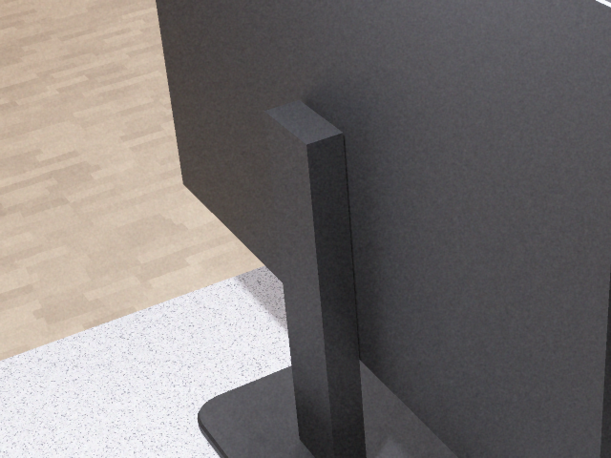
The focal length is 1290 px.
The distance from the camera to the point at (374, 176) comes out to 76 cm.
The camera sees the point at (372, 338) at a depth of 83 cm.
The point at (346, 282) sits 83 cm from the camera.
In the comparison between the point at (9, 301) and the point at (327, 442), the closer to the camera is the point at (327, 442).
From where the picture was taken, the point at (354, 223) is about 80 cm away.
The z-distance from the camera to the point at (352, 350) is 86 cm.
